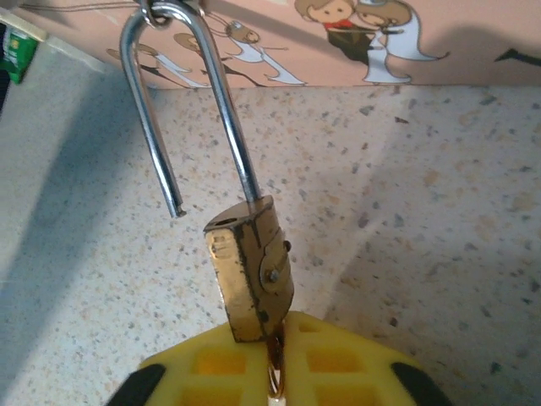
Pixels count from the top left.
How far is the padlock near (249, 266) from the end of the gripper fingers? In centimetres, please. Answer: about 3.3 centimetres
